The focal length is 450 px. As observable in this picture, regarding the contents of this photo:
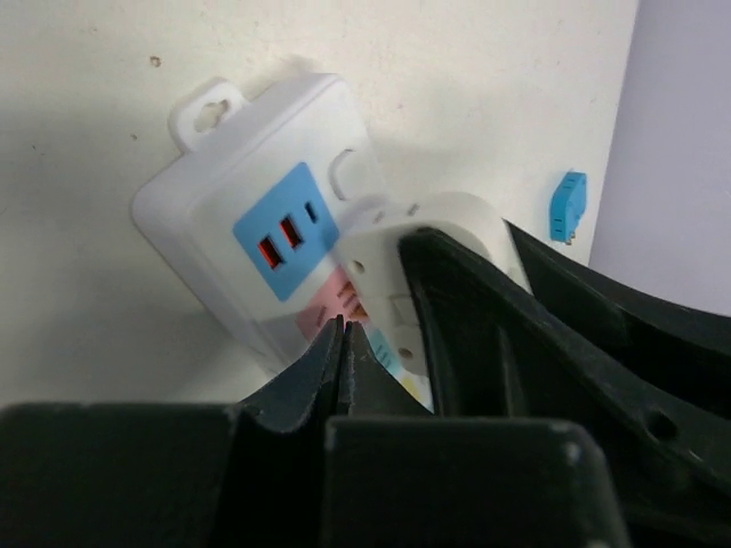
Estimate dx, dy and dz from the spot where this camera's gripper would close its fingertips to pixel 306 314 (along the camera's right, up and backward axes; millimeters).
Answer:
(-14, 5, -3)

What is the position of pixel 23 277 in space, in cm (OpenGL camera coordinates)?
(-8.8, 0.0, -11.5)

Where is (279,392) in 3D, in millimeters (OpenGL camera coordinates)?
(-16, -22, -85)

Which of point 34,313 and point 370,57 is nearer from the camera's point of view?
point 34,313

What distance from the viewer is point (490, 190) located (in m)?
0.321

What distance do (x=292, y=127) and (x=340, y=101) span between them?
0.072ft

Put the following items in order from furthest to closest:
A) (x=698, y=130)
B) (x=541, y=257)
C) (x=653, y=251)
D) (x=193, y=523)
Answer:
1. (x=653, y=251)
2. (x=698, y=130)
3. (x=541, y=257)
4. (x=193, y=523)

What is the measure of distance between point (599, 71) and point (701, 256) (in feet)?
1.020

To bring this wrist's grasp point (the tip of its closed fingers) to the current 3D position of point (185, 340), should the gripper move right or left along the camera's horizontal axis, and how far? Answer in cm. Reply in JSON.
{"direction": "left", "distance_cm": 5.6}

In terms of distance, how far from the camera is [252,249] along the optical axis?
0.132 metres

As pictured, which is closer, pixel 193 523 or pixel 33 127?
pixel 193 523

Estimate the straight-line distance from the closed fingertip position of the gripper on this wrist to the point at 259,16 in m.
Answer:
0.110

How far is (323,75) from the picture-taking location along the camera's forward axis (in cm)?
14.4

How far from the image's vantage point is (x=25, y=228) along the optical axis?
11.3 centimetres

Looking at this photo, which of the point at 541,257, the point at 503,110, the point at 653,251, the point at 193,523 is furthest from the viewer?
the point at 653,251

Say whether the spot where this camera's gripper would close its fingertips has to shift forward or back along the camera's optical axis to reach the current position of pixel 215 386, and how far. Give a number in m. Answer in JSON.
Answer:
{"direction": "forward", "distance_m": 0.021}

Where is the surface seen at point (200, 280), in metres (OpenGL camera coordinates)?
(-0.049, -0.001, -0.135)

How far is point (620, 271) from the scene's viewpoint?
2.181 ft

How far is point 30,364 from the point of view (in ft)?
0.395

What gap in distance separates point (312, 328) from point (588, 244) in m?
0.544

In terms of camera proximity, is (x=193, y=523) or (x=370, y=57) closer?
(x=193, y=523)

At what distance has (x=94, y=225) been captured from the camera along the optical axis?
0.411 feet

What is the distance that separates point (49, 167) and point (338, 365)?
0.091m

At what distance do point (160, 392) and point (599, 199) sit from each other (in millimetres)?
592

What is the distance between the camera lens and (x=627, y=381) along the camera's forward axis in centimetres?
11.5

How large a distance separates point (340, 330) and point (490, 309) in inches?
1.69

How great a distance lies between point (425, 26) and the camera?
0.726 feet
